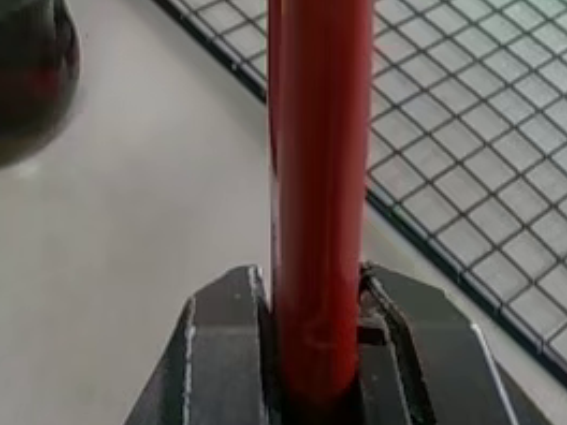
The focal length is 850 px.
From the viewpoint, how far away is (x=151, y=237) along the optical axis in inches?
8.18

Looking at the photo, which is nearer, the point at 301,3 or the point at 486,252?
the point at 301,3

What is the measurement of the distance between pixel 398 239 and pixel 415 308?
0.145m

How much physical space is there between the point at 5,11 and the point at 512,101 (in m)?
0.151

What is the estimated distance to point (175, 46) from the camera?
248 mm

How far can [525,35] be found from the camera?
11.11 inches

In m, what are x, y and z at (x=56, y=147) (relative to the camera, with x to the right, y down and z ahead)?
(-0.059, -0.017, 0.219)

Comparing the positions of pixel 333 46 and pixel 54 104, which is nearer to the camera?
pixel 333 46

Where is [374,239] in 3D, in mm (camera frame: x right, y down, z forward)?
(23, 7, 220)

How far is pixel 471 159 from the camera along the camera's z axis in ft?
0.801

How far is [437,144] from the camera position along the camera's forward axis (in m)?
0.244

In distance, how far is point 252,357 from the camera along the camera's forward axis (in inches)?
2.84

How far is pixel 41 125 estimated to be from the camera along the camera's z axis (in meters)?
0.215

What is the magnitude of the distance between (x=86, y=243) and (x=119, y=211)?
0.012m

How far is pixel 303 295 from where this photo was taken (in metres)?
0.067

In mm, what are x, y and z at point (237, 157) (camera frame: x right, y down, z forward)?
(-12, -15, 228)

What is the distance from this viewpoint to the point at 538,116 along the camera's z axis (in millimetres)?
260

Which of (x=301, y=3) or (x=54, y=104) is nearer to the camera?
(x=301, y=3)

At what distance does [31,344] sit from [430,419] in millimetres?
136
